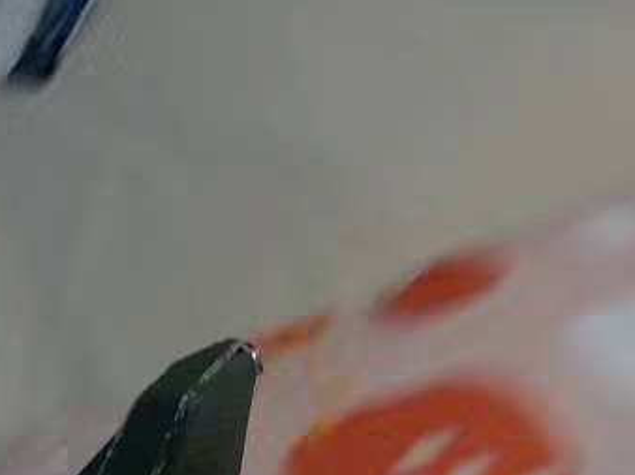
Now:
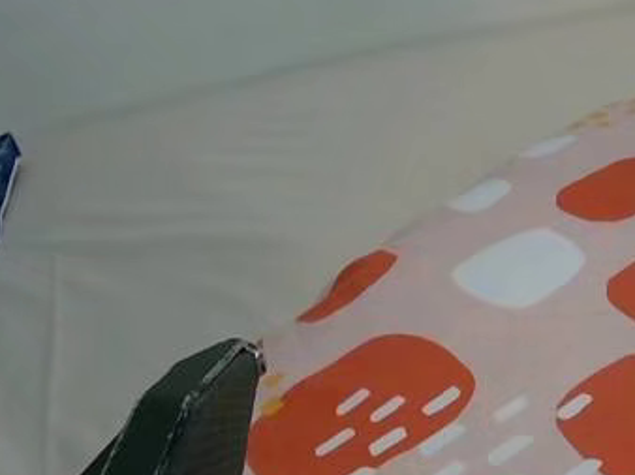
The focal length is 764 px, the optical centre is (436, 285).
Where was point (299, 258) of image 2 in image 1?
[368, 205]
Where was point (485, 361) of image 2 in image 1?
[588, 454]
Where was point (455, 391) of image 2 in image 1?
out of view
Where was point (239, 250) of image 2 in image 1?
[306, 176]
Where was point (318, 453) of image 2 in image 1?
out of view
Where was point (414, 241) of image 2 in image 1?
[525, 260]
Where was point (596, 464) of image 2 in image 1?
out of view
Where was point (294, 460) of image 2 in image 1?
out of view
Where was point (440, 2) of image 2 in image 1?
out of view
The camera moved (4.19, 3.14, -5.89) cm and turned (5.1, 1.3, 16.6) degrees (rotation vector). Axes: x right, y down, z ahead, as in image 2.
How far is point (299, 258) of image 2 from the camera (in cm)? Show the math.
Same point in image 1: (368, 205)
Lens distortion: small
With the camera's turn undone = (368, 205) rotated by (-5.1, -1.3, -16.6) degrees = (341, 297)
Disparity in x = 341 − 299 = 42 px
Pixels from centre = 341 − 436 = -95 px
Depth = (focal length × move right − pixels from centre × move ahead) / disparity = (764 × 4.19 − (-95) × (-5.89)) / 42 = (3201.16 − 559.55) / 42 = 2641.61 / 42 = 62.9 cm
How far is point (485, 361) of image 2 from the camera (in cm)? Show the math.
Same point in image 1: (588, 454)
Lens distortion: small
With the camera's turn undone = (588, 454) rotated by (-5.1, -1.3, -16.6) degrees = (626, 476)
Disparity in x = 626 − 485 = 141 px
Pixels from centre = 626 − 436 = 190 px
Depth = (focal length × move right − pixels from centre × move ahead) / disparity = (764 × 4.19 − 190 × (-5.89)) / 141 = (3201.16 − (-1119.1)) / 141 = 4320.26 / 141 = 30.6 cm
